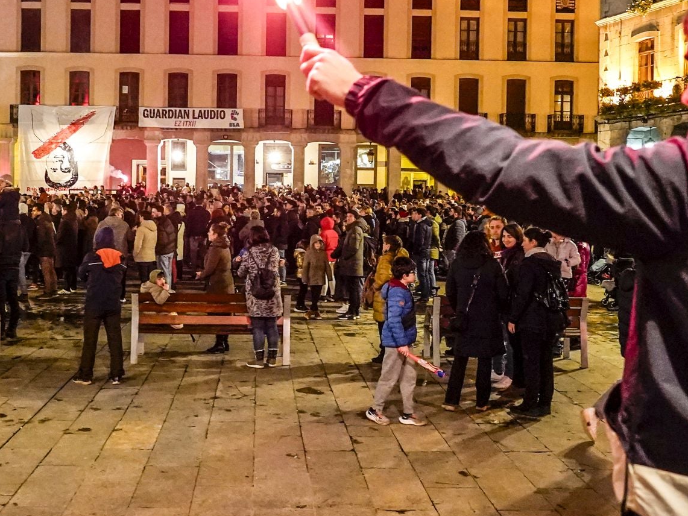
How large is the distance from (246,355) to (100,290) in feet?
7.42

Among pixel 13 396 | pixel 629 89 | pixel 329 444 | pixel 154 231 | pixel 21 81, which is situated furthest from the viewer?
pixel 21 81

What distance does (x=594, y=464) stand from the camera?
5.90 metres

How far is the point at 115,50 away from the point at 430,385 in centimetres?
3642

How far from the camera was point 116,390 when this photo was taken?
24.9 feet

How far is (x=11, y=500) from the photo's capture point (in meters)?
4.76

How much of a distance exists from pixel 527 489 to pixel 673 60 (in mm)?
24457

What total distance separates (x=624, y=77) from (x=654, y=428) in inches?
1204

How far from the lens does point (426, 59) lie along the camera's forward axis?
41741mm

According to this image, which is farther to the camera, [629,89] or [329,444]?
[629,89]

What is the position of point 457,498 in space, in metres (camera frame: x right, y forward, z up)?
(0.72, 5.09, -1.54)

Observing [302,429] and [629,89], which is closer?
[302,429]

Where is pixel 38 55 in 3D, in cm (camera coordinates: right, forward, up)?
(-1619, 3922, 1073)

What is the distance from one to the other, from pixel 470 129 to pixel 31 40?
142 ft

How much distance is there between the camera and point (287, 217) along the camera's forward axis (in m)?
15.7

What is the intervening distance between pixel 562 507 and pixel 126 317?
765 cm

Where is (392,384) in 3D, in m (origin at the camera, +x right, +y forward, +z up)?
(0.41, 6.74, -1.09)

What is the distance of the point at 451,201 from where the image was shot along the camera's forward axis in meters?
25.1

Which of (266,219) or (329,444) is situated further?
(266,219)

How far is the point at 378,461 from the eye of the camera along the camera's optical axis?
5.77 m

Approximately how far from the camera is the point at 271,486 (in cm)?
515

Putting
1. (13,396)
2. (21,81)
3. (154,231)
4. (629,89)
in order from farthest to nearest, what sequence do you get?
(21,81), (629,89), (154,231), (13,396)

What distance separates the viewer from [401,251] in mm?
8397
